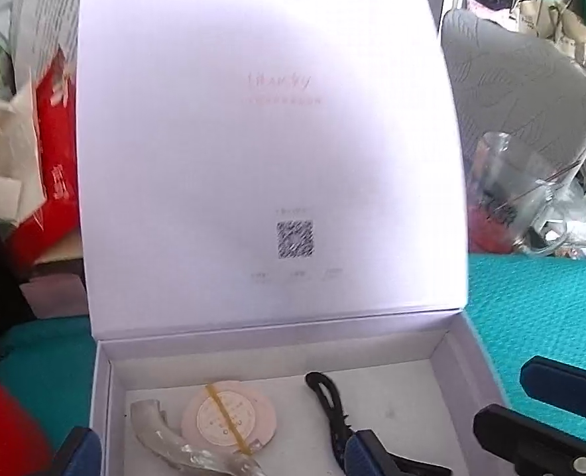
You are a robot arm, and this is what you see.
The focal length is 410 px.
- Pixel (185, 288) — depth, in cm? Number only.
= 20.1
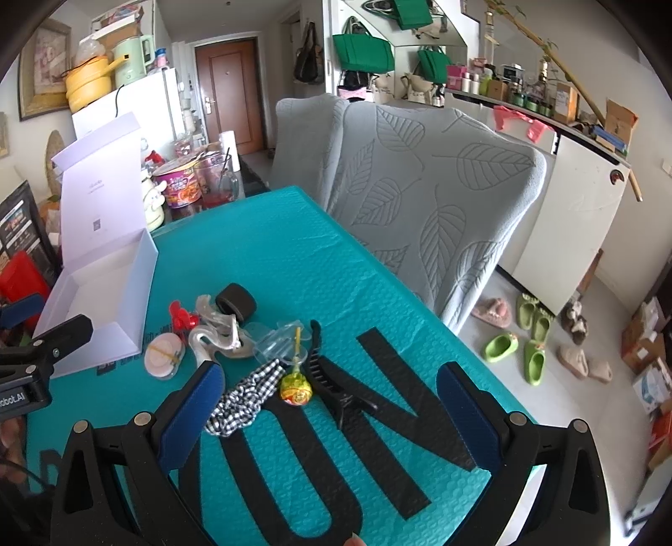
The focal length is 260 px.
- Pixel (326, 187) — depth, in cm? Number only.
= 75.6
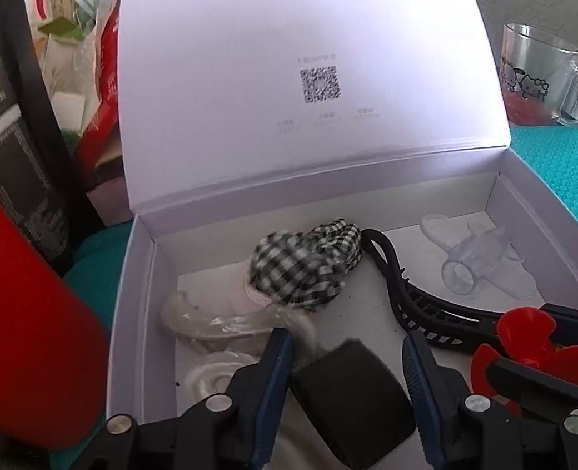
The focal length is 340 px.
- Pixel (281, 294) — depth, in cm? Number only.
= 16.1
